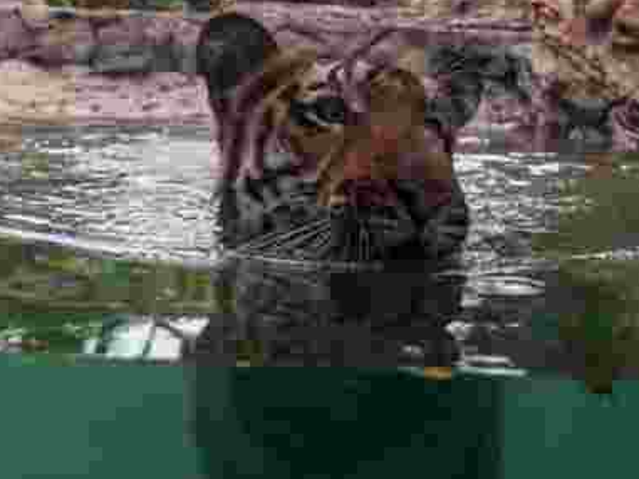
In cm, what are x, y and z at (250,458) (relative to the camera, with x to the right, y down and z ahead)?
(-13, 42, 232)

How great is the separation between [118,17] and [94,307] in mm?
11208

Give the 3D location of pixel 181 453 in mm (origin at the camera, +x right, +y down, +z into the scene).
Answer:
(-262, 407, 2308)

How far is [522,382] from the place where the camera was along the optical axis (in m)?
2.30

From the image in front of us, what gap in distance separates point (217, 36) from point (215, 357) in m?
2.45

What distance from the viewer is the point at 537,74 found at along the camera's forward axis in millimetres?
12190

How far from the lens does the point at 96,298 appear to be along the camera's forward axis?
309 cm

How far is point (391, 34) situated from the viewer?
237 inches

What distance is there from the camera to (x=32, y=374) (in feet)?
7.53

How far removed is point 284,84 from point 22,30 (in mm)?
9435

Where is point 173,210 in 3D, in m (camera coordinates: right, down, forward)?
(-0.67, -0.13, 5.60)

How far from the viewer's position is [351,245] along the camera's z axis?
12.6ft

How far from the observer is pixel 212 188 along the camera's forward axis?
6.52 m

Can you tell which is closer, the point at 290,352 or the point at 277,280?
the point at 290,352

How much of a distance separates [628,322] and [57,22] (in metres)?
11.3

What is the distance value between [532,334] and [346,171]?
1.13m

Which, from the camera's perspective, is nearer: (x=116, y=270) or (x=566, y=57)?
(x=116, y=270)

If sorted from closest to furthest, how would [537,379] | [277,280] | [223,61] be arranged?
[537,379] → [277,280] → [223,61]

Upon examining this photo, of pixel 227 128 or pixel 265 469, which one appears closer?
pixel 265 469

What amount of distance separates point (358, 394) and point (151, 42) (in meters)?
11.9

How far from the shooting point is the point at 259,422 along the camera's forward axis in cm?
232

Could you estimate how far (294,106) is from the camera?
430 cm

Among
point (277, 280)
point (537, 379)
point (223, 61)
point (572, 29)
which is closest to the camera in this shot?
point (537, 379)
